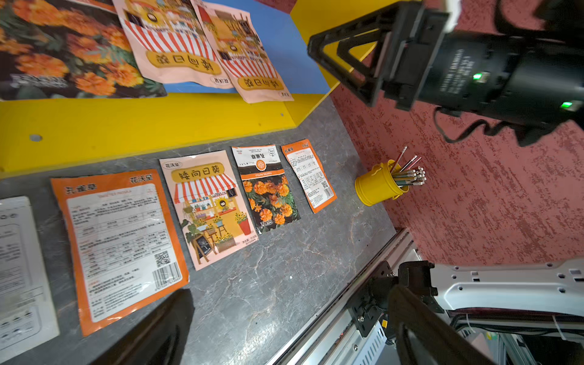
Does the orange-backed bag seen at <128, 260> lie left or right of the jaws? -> It's left for the orange-backed bag seen at <128, 260>.
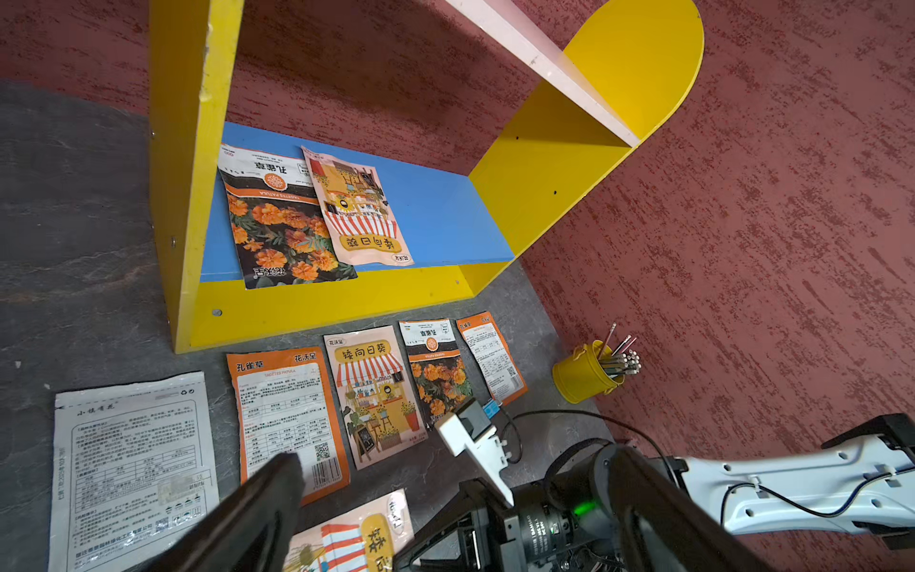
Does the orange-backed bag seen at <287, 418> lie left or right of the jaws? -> It's left for the orange-backed bag seen at <287, 418>.
